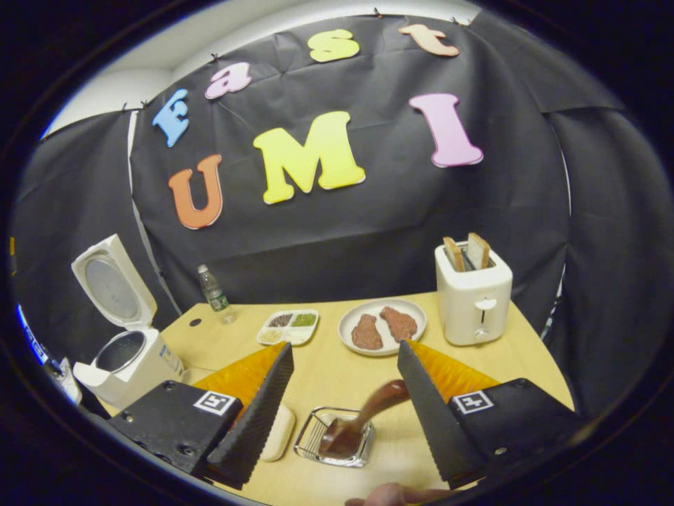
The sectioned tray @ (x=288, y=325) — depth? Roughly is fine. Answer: 22 in
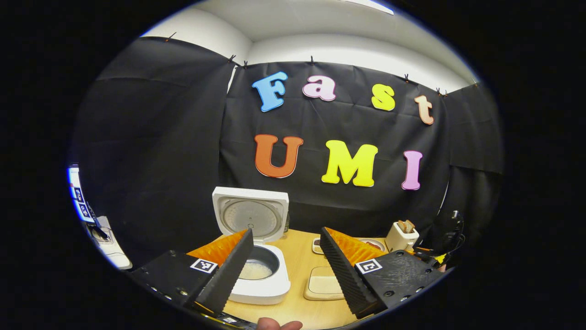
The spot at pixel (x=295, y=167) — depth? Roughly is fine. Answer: 34 in
